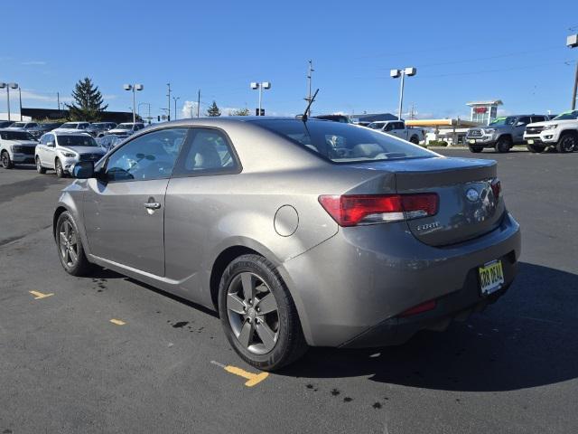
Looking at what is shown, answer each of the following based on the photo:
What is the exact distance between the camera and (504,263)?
3.24 meters

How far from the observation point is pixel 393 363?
10.7 ft

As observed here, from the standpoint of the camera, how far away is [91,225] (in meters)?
4.66

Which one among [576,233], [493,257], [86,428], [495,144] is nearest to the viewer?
[86,428]

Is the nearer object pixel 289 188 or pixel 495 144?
pixel 289 188

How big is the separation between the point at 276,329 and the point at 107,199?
2174 mm

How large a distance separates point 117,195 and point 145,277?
765 millimetres

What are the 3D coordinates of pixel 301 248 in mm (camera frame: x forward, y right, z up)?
(2779, 69, -175)

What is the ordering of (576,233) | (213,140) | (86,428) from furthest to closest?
(576,233) > (213,140) > (86,428)

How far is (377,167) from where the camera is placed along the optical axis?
292 centimetres

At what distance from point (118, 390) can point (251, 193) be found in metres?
1.43

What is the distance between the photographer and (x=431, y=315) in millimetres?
2746

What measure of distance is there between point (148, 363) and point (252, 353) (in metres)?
0.71

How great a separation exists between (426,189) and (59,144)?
18020mm

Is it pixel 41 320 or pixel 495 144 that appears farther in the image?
pixel 495 144

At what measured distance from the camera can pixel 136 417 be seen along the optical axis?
8.80 feet

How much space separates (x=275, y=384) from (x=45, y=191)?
12.5 meters

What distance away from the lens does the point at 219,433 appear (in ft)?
8.32

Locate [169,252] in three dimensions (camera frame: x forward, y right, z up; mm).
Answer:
(3719, -902, -269)

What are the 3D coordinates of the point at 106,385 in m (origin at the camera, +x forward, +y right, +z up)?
(3.01, -1.12, -1.03)

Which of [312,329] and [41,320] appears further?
[41,320]

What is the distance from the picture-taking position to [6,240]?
7.12 m

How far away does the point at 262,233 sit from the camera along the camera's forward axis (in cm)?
296
